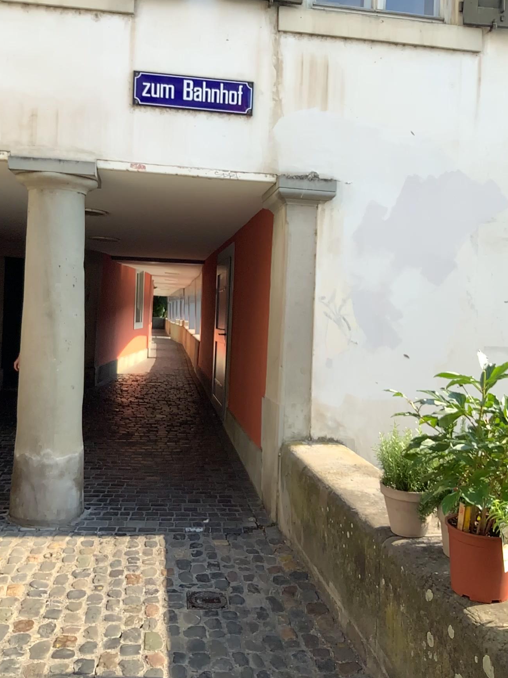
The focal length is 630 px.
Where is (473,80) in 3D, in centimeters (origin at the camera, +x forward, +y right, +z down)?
(424, 150, -176)

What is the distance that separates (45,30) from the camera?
149 inches

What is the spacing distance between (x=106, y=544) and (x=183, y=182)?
232cm

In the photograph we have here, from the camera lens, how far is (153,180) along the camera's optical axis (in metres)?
4.12

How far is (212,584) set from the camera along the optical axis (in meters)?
3.21

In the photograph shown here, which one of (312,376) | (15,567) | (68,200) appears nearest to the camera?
(15,567)

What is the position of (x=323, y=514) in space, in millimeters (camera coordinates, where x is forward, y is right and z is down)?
(3155, 349, 878)

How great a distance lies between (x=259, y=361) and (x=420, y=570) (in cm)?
278

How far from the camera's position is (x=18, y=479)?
394 centimetres

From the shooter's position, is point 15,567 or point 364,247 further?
point 364,247

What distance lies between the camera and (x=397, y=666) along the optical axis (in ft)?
7.41

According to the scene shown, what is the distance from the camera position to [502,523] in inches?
66.5

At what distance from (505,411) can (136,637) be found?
1.84 metres

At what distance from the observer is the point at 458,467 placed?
6.41 feet

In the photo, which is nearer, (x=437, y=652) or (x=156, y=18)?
(x=437, y=652)

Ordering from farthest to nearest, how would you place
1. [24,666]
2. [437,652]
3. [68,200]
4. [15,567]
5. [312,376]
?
1. [312,376]
2. [68,200]
3. [15,567]
4. [24,666]
5. [437,652]

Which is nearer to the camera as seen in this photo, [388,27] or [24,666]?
[24,666]

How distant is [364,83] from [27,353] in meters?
2.78

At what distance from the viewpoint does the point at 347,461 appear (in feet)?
11.8

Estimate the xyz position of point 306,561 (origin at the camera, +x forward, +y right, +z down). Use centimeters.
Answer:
(346, 29, 122)

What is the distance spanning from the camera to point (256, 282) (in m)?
4.98

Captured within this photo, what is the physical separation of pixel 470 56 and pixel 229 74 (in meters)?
1.66

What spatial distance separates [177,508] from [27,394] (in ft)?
4.15
